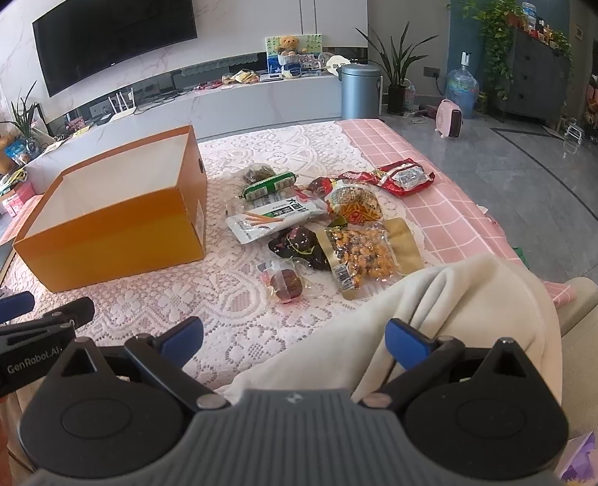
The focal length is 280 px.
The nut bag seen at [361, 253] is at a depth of thirty-one centimetres.
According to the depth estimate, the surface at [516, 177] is one hundred twenty-three centimetres from the camera.
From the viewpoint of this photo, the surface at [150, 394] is five centimetres away.
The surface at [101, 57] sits one hundred twenty-one centimetres from the camera.
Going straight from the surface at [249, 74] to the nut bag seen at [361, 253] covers one hundred seventy-five centimetres.
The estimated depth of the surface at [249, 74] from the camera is one hundred sixty centimetres.
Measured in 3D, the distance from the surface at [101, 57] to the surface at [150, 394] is two hundred fifteen centimetres.
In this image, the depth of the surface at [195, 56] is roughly one hundred fifty-one centimetres.
